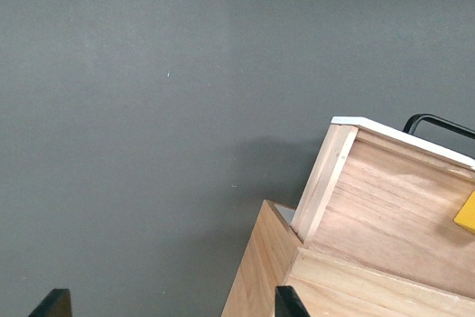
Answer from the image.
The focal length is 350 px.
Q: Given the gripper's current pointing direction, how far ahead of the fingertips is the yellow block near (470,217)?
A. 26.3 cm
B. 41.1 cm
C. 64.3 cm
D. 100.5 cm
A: A
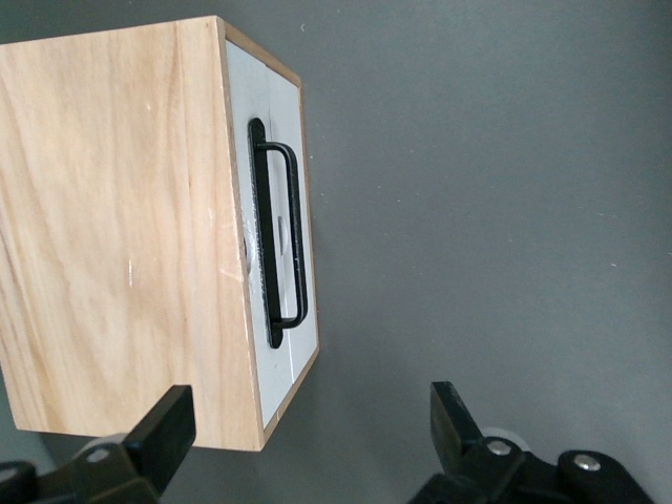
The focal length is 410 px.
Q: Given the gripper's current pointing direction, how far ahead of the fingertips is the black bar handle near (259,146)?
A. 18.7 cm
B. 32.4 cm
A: A
